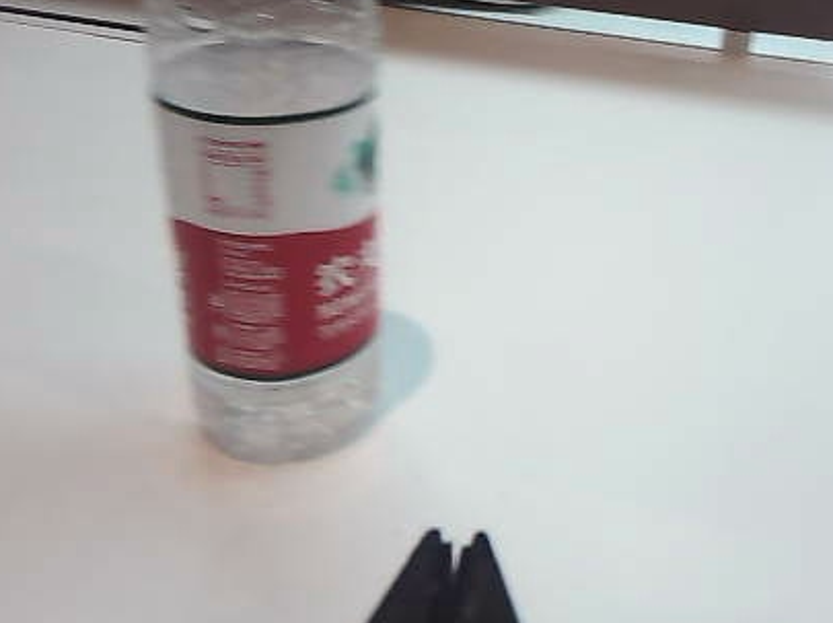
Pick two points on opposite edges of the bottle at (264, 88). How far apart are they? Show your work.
Physical span ≈ 6.3 cm
Edges: (152, 96), (378, 81)
Apparent span = sqrt((378 - 152)^2 + (96 - 81)^2) = 226 px
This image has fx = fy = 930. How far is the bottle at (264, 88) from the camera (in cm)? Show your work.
Distance from the camera = focal length * physical span / apparent span = 930 * 6.3 / 226 = 25.9 cm
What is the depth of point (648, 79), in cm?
66.1
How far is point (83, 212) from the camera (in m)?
0.451
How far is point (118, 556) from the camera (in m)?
0.279
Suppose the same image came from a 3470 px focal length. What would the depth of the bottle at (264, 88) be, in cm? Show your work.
Distance from the camera = focal length * physical span / apparent span = 3470 * 6.3 / 226 = 96.7 cm
